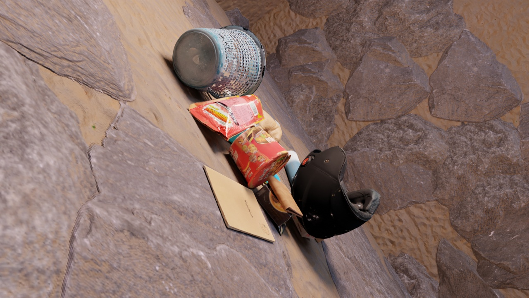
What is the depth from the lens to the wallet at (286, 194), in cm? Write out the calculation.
Edge pixels: (271, 175), (297, 216)
Actual size across the view ≈ 12.6 cm
Apparent size = √((297 − 271)² + (216 − 175)²) = 49 px
Focal length ≈ 380 px
Depth = focal length × actual size ÷ apparent size = 380 × 12.6 ÷ 49 = 97.7 cm
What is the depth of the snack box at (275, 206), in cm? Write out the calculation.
Edge pixels: (255, 191), (283, 233)
Actual size across the view ≈ 13.2 cm
Apparent size = √((283 − 255)² + (233 − 191)²) = 50 px
Depth = focal length × actual size ÷ apparent size = 380 × 13.2 ÷ 50 = 100.3 cm
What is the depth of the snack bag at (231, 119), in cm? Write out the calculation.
Edge pixels: (191, 114), (260, 101)
Actual size across the view ≈ 18.3 cm
Apparent size = √((260 − 191)² + (114 − 101)²) = 70 px
Depth = focal length × actual size ÷ apparent size = 380 × 18.3 ÷ 70 = 99.3 cm
